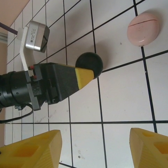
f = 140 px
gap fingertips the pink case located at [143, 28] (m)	0.181
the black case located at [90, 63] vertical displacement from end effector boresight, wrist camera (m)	up 0.001
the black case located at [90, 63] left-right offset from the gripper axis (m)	left 0.005
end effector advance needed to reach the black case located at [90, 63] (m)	0.160
